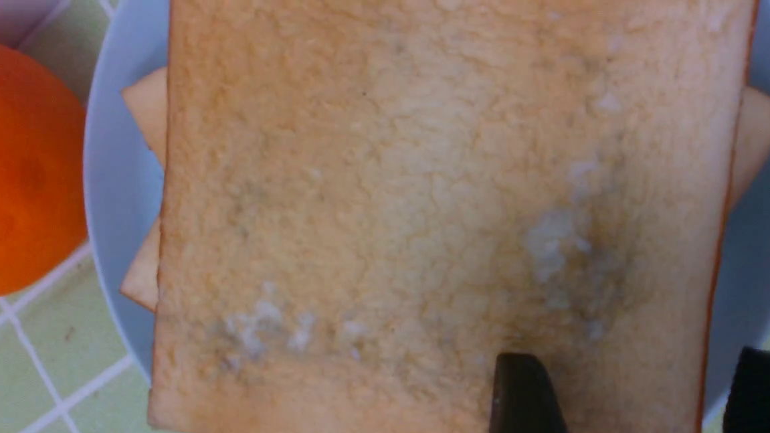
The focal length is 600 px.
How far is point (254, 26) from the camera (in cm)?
11.8
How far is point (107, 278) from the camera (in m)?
0.181
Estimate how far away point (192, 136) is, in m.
0.122
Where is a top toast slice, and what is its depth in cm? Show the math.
Location: (427, 200)
Opposite edges: (160, 240), (720, 240)
Span in pixels = 720 - 160 = 560 px
Actual span ≈ 10.7 cm
Depth = focal length × actual span / span in pixels = 600 × 10.7 / 560 = 11.5 cm
